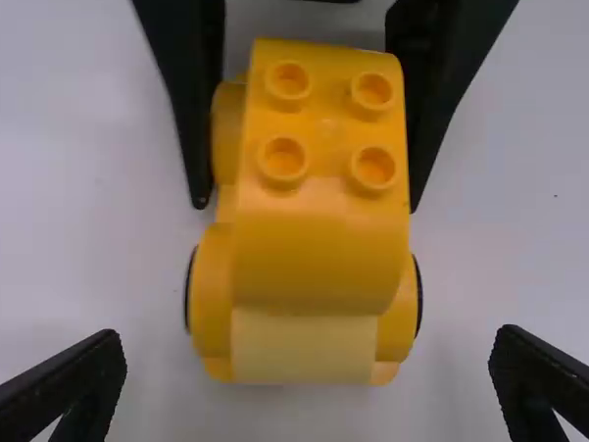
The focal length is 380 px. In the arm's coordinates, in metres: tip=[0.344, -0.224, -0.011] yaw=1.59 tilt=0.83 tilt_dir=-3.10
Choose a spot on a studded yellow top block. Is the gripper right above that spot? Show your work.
Studded yellow top block: pixel (302, 282)
Spot straight below the gripper: (309, 349)
Error right in the picture ≈ -0.001 m
Error up in the picture ≈ 0.011 m
Picture right, in the arm's axes = (cos(yaw), sin(yaw)) = (cos(1.59), sin(1.59)) = (-0.019, 1.000)
Picture up, in the arm's axes = (-sin(yaw), cos(yaw)) = (-1.000, -0.019)
Move = error right * picture right + error up * picture up = -0.001 * (-0.019, 1.000) + 0.011 * (-1.000, -0.019) = (-0.011, -0.001) m
New position = tip + move = (0.344, -0.224) + (-0.011, -0.001) = (0.333, -0.225) m
Length of the move = sqrt((-0.011)^2 + (-0.001)^2) = 0.011 m
Lined up (within 0.02 m)? 0.011 < 0.02, so yes
